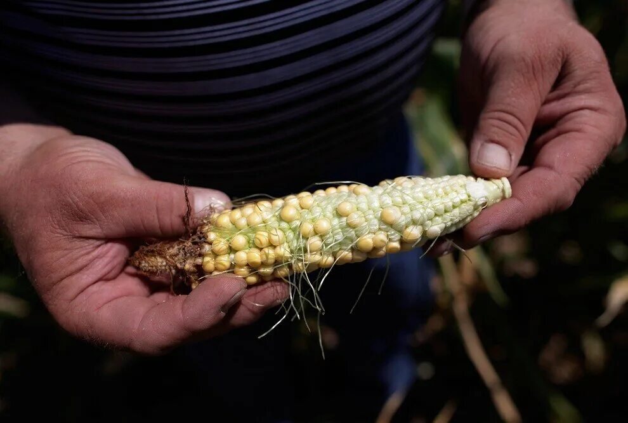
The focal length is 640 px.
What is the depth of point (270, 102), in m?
0.29
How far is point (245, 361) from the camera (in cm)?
40.5
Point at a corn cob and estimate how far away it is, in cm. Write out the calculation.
Location: (324, 228)
Edges: (134, 264), (509, 190)
Apparent span = √((509 - 134)² + (264 - 190)²) = 382 px
True span ≈ 17.5 cm
Depth = focal length × true span / apparent span = 640 × 17.5 / 382 = 29.3 cm
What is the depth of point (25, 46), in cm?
28.1
